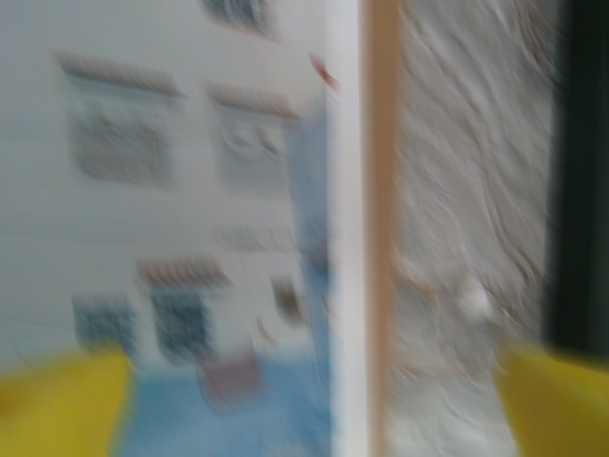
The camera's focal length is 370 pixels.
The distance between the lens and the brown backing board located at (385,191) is 17 cm.
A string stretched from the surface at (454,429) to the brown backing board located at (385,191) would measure 12 cm.
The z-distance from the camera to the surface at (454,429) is 18 cm.
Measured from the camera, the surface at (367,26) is 17 cm away.
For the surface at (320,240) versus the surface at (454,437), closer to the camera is the surface at (320,240).
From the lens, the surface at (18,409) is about 6 cm away.
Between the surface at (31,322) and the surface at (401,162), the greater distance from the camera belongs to the surface at (401,162).
